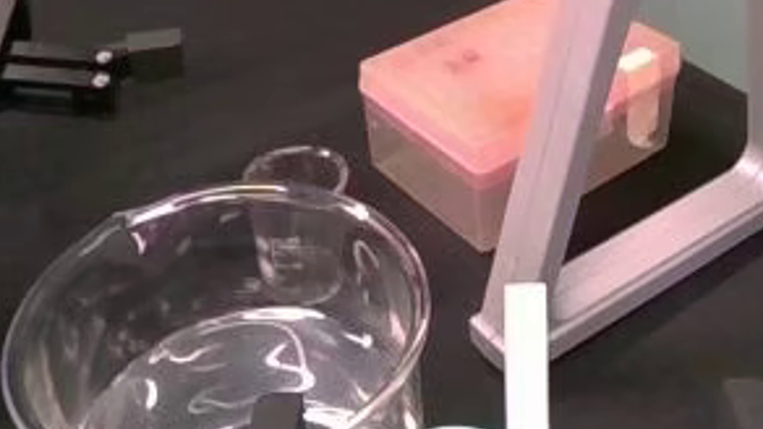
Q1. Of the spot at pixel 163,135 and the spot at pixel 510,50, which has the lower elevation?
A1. The spot at pixel 163,135

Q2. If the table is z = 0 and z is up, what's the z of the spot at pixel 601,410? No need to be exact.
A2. 0 inches

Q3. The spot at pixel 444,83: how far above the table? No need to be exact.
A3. 2 inches

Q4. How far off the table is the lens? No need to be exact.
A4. 11 inches

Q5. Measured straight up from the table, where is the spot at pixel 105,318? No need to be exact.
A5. 4 inches

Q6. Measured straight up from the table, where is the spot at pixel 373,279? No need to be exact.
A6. 4 inches

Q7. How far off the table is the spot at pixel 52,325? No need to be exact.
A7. 4 inches

